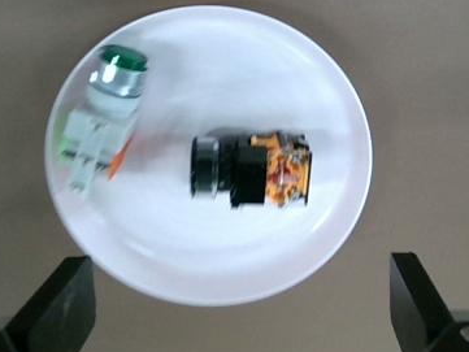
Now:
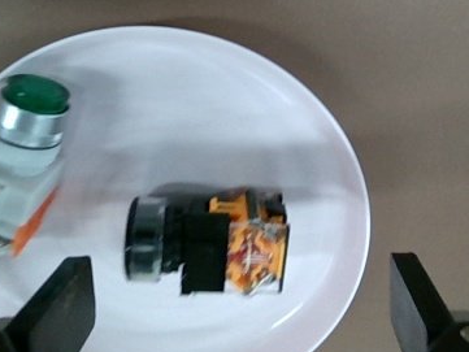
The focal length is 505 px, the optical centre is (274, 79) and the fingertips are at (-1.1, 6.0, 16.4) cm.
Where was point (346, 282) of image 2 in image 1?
[354, 200]
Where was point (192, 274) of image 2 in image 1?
[240, 193]
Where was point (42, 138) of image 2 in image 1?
[130, 89]
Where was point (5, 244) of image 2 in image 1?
[104, 168]
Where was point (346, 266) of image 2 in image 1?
[354, 189]
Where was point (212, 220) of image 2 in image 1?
[254, 150]
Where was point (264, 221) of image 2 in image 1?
[292, 149]
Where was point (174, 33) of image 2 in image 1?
[224, 11]
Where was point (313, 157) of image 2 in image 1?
[328, 105]
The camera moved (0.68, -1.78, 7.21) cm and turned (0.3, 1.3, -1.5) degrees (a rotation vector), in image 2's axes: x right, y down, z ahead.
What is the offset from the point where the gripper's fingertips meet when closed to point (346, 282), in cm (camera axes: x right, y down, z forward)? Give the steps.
In image 1: (354, 200)
Lens distortion: small
Without the rotation = (354, 200) rotated by (-0.3, -1.3, 1.5) degrees = (339, 204)
Disparity in y = 204 - 282 = -78 px
Pixels from centre = 204 - 79 = 125 px
Depth = (focal length * move down - pixels from centre * move ahead) / disparity = (505 * (-1.78) - 125 * 7.21) / (-78) = (-898.9 - 901.25) / (-78) = -1800.15 / (-78) = 23.1 cm
Right of the camera = (x - centre x) * depth / focal length = (346 - 274) * 23.1 / 505 = 3.3 cm
Down from the camera = (y - centre y) * depth / focal length = (282 - 79) * 23.1 / 505 = 9.3 cm
From the fingertips = (right, down, depth) - fingertips = (3.3, 9.3, 23.1) - (-1.1, 6.0, 16.4) = (4.4, 3.3, 6.7) cm
Between the fingers? no
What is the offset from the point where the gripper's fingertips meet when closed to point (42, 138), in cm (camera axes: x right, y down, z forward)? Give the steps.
In image 1: (130, 89)
Lens distortion: small
Without the rotation = (130, 89) rotated by (-0.3, -1.3, 1.5) degrees = (117, 88)
Disparity in x = 117 - 42 = 75 px
Pixels from centre = 117 - 274 = -157 px
Depth = (focal length * move right - pixels from centre * move ahead) / disparity = (505 * 0.68 - (-157) * 7.21) / 75 = (343.4 - (-1131.97)) / 75 = 1475.37 / 75 = 19.7 cm
Right of the camera = (x - centre x) * depth / focal length = (42 - 274) * 19.7 / 505 = -9.1 cm
Down from the camera = (y - centre y) * depth / focal length = (138 - 79) * 19.7 / 505 = 2.3 cm
From the fingertips = (right, down, depth) - fingertips = (-9.1, 2.3, 19.7) - (-1.1, 6.0, 16.4) = (-8.0, -3.7, 3.3) cm
Between the fingers? no
